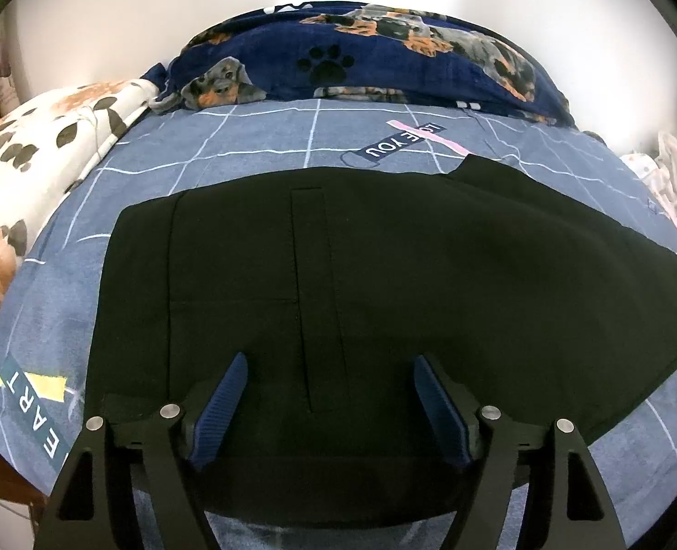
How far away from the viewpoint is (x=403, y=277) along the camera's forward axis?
0.128 metres

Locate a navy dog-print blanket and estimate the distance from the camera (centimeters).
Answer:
[374,61], 31.8 centimeters

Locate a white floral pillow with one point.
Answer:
[30, 152]

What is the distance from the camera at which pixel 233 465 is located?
0.272 ft

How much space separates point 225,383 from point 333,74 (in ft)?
1.330

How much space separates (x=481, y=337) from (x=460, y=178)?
133 mm

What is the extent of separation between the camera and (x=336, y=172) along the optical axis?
6.13 inches

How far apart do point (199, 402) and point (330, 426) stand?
1.96 inches

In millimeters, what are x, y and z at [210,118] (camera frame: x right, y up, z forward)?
(-177, 220, 319)

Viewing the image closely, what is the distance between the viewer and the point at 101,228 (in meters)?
0.181

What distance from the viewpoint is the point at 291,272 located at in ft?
0.408

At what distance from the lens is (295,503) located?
76 millimetres

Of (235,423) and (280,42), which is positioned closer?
(235,423)

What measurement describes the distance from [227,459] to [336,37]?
1.554ft

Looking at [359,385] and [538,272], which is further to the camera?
[538,272]

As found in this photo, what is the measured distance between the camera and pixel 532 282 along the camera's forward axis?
13.8 centimetres

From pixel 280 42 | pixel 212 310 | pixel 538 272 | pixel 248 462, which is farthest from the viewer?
pixel 280 42

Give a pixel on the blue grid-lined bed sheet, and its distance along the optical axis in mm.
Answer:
[236, 143], 270 mm

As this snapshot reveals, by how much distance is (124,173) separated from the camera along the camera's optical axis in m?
0.236

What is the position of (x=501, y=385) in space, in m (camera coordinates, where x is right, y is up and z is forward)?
(0.076, -0.051, 0.107)
